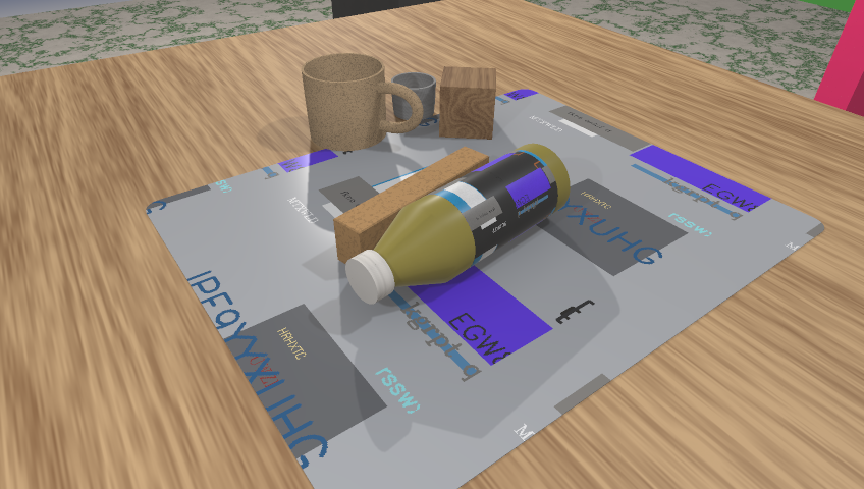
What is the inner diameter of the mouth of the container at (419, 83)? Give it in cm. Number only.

4.0

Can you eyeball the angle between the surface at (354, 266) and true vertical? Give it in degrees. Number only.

1

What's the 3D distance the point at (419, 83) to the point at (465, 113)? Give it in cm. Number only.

8.9

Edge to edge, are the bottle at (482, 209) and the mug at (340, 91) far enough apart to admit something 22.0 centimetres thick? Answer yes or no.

No

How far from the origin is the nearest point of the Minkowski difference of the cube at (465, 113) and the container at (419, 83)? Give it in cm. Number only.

0.8

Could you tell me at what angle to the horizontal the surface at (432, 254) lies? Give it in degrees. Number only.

65

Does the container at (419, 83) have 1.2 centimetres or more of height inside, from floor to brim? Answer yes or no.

Yes

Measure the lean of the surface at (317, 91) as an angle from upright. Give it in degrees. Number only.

0

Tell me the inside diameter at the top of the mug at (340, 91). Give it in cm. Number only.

6.9

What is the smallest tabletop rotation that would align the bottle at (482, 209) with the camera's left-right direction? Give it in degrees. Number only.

44

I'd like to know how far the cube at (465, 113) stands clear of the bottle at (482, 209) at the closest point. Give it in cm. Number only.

9.9

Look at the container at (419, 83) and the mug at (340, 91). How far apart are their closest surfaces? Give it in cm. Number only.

2.0

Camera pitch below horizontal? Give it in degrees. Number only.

37

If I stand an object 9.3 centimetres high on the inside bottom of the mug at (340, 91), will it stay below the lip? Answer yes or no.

No

